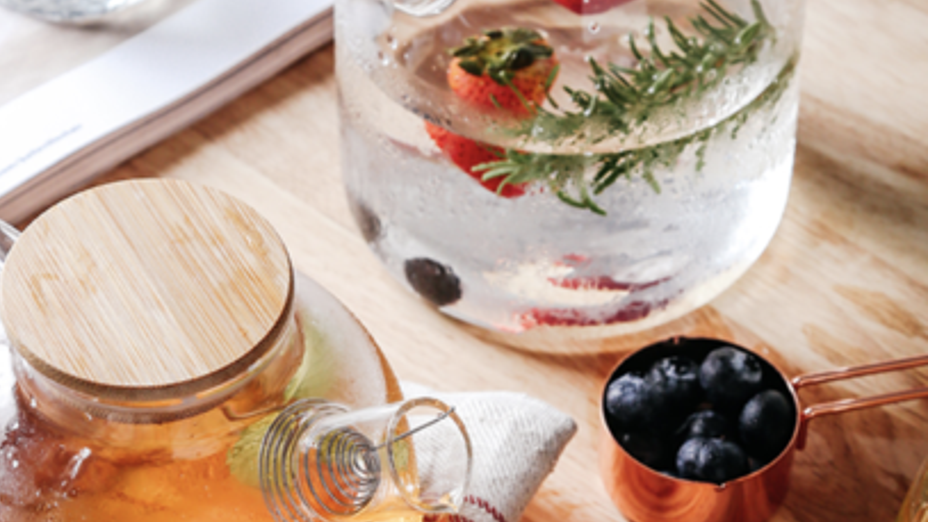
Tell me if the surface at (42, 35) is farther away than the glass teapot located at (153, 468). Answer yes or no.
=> yes
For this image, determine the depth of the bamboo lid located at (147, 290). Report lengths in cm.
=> 57.2 cm
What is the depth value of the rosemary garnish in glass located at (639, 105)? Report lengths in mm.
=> 672 mm
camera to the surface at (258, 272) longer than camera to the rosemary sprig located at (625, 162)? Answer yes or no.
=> no
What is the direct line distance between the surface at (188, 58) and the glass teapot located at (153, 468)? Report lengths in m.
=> 0.282 m
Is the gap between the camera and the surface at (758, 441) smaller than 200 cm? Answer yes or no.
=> yes
